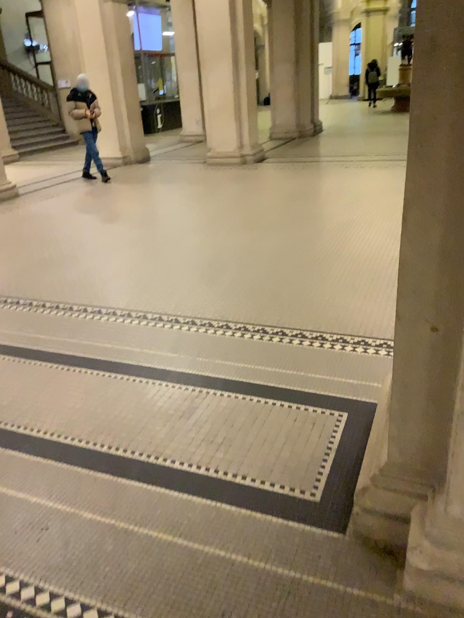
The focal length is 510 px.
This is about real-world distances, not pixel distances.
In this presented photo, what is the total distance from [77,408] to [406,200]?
6.32 feet

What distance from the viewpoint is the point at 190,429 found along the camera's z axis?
237 cm

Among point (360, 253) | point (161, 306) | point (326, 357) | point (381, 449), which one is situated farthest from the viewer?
point (360, 253)

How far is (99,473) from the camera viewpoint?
214 cm

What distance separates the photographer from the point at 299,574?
5.37 ft

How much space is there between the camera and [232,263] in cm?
447

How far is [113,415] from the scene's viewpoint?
8.27ft

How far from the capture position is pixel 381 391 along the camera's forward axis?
244 centimetres

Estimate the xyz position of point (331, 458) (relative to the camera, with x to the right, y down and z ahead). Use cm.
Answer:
(41, 64, 212)

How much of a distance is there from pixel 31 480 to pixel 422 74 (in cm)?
203

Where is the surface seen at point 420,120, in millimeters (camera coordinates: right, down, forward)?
(462, -443, 1254)

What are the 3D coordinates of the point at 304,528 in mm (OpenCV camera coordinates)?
(259, 797, 1809)

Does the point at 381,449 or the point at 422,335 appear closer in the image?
the point at 422,335

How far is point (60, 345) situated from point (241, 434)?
4.98 feet

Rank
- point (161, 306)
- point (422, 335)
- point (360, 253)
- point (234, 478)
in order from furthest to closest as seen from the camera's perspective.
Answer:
point (360, 253)
point (161, 306)
point (234, 478)
point (422, 335)

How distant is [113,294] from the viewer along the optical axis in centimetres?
399

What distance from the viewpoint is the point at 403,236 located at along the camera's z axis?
142 cm

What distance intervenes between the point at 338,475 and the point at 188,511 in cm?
60

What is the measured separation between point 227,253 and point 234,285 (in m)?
0.76

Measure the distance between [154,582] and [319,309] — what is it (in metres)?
2.20

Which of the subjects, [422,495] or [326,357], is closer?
[422,495]

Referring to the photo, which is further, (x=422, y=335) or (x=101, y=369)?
(x=101, y=369)

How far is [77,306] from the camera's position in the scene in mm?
3816
